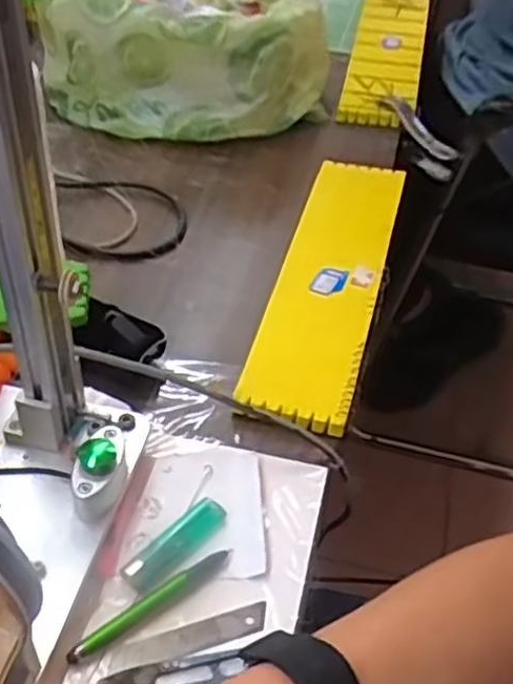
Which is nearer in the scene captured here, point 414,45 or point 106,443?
point 106,443

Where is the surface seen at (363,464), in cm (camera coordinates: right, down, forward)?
(18.5, 21.9, 130.9)

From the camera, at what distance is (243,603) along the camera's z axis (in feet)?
1.373

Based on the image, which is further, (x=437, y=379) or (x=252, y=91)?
(x=437, y=379)

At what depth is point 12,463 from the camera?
46.1cm

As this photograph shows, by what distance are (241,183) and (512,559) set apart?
21.17 inches

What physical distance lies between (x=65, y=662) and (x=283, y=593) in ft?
0.442

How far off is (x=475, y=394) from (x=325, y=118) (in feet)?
2.373

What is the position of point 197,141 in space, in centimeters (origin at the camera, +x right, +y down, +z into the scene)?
(-6.7, -20.4, 82.9)

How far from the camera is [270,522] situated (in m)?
0.465

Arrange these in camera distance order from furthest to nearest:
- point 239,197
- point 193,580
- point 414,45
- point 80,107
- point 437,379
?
1. point 437,379
2. point 414,45
3. point 80,107
4. point 239,197
5. point 193,580

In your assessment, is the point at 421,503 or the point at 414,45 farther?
the point at 421,503

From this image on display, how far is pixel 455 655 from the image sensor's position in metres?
0.280

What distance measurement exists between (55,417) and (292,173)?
435mm

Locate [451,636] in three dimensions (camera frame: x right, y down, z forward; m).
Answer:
(0.076, 0.114, 0.282)

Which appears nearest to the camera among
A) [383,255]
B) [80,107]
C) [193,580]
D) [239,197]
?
[193,580]

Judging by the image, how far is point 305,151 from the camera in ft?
2.690

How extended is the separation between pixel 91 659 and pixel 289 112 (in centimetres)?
60.3

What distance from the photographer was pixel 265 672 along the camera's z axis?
0.844 feet

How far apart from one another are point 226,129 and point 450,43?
452mm

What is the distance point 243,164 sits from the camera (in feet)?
2.597

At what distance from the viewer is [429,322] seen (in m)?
1.377

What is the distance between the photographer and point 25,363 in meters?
0.435
